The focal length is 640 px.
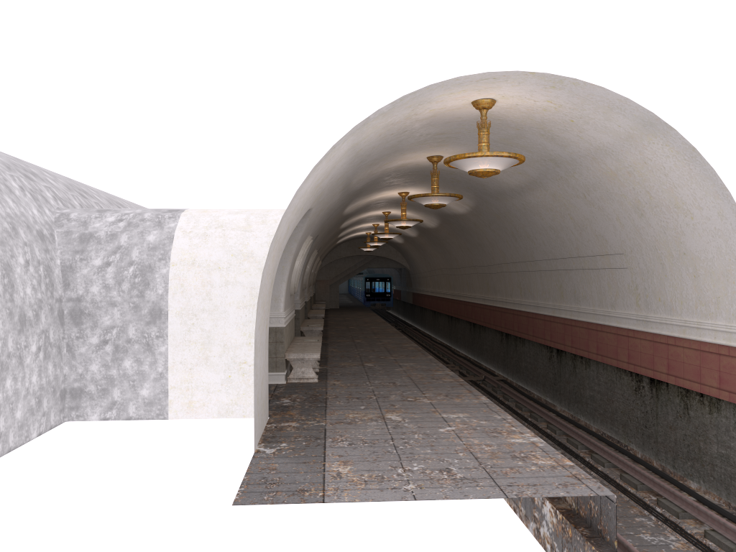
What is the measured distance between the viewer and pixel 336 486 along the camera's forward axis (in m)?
5.54

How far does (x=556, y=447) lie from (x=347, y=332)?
10926mm

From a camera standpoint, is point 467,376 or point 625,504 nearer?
point 625,504

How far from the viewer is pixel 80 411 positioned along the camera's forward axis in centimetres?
812

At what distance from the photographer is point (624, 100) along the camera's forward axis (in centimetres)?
698

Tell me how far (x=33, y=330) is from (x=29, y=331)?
10 cm

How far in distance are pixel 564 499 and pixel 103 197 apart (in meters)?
10.2

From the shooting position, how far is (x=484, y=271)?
19261 millimetres

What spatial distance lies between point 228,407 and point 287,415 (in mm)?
769

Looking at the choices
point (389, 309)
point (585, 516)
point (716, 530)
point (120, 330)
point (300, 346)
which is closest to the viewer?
point (585, 516)

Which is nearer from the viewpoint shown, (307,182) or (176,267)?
(307,182)

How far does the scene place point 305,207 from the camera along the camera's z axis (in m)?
8.48

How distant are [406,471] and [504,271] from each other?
38.6 ft

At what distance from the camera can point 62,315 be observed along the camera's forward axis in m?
8.05

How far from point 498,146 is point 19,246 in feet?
23.0

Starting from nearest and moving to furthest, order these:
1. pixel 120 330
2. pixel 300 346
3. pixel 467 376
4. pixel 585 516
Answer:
pixel 585 516 → pixel 120 330 → pixel 300 346 → pixel 467 376

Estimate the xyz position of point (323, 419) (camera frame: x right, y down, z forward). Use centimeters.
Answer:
(-58, 184, 816)

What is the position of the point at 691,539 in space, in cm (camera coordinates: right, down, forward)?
(357, 291, 704)

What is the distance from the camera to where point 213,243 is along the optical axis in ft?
27.9

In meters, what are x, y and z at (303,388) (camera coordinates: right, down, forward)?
(-1.05, 1.84, 10.45)

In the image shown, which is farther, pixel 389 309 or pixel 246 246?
pixel 389 309

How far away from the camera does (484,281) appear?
19.5 meters

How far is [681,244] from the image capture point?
27.4ft
